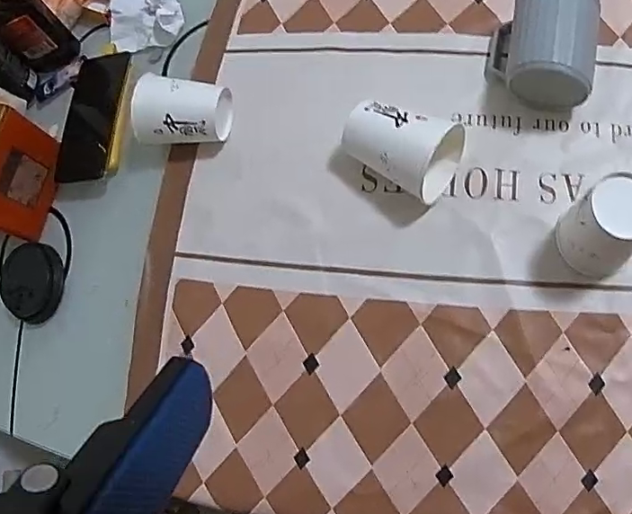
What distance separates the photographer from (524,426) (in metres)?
0.412

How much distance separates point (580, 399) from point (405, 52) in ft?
1.207

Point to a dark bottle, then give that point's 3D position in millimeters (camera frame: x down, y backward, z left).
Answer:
[18,18], at (-261, -542, 369)

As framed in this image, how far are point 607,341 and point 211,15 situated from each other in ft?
1.778

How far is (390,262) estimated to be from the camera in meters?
0.473

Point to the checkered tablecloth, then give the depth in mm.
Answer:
[521, 400], 418 mm

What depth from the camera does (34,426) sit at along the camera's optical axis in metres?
0.528

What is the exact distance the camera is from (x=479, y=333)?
17.30 inches

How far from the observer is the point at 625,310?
0.410 m

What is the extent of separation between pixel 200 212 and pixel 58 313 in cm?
19.8

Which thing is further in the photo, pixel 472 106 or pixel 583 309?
pixel 472 106

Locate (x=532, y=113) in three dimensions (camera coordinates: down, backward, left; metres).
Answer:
(-0.133, -0.470, -0.199)

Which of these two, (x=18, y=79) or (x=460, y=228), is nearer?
(x=460, y=228)

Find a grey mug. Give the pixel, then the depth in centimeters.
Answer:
(553,40), 40.0 centimeters

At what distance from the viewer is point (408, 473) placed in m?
0.428

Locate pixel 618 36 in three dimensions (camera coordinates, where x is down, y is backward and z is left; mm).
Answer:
(-224, -464, -302)

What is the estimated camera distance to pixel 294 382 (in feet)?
1.541

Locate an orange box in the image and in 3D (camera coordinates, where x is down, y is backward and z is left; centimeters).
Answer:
[4,175], at (-7.3, -50.8, 33.2)

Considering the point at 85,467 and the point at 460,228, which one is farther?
the point at 460,228

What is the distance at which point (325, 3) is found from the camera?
1.828 feet

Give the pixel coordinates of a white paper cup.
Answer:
[604,225]

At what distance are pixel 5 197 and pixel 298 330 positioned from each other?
0.341 m
